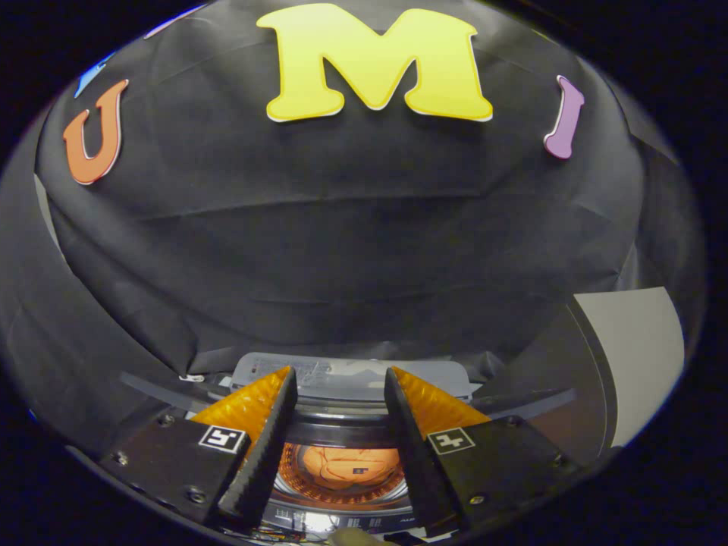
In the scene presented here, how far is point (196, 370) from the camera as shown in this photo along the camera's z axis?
0.830 metres

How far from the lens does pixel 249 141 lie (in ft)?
1.022

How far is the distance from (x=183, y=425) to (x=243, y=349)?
912mm

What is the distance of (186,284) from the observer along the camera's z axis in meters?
0.540

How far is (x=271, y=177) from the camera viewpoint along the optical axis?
1.215ft

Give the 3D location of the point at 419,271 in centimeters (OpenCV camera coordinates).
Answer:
(13.5, -0.3, 58.4)

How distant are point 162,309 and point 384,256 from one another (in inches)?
29.60

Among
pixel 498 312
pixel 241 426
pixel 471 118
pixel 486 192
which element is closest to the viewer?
pixel 241 426

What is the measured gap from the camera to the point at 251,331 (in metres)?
0.731

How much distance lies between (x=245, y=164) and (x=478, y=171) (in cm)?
42.2

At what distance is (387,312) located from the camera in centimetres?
70.2

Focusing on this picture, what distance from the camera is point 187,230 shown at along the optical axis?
420 mm

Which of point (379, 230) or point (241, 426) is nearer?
point (241, 426)

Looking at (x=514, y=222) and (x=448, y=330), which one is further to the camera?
(x=448, y=330)

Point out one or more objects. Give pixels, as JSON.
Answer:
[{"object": "washing machine", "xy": [348, 379]}]

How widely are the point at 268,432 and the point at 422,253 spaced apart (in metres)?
0.511

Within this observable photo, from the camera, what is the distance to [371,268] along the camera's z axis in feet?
1.844

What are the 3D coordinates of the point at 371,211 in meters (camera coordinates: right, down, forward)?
(0.016, -0.133, 0.447)
